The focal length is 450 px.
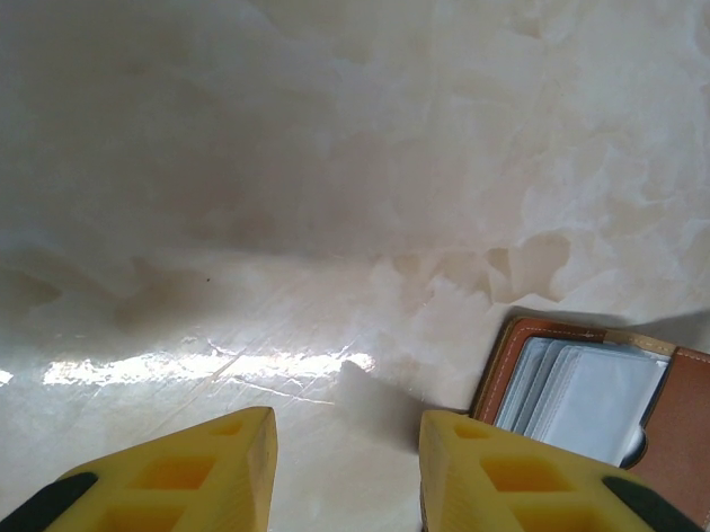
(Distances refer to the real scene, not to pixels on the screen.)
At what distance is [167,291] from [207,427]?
0.133 ft

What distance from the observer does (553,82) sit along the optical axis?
0.14 m

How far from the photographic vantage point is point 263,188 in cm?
10.9

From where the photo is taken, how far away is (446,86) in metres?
0.12

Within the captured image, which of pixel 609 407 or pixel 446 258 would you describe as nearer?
pixel 446 258

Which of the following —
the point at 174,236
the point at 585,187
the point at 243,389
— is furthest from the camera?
the point at 585,187

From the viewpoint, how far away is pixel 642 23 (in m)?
0.15

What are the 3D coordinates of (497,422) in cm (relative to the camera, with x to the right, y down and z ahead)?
(5.4, 5.9, 16.9)

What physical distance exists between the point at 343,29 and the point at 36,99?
0.07 metres

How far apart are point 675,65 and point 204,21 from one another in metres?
0.16

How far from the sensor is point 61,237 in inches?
3.67

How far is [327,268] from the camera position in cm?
12.4

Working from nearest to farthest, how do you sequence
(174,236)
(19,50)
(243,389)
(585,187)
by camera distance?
(19,50) → (174,236) → (243,389) → (585,187)

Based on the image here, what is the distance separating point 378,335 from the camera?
139 millimetres

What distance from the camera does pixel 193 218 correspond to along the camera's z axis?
0.341 feet

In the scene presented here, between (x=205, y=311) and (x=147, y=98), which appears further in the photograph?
(x=205, y=311)

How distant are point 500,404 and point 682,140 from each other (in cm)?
12.5

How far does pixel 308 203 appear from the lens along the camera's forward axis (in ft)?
0.38

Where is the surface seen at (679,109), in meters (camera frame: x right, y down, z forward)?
(0.122, -0.059, 0.168)

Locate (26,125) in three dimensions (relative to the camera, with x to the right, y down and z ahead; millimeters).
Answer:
(-64, -28, 85)

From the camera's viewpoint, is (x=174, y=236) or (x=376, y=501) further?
(x=376, y=501)

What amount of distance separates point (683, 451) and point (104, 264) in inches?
10.18

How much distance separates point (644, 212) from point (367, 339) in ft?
0.42
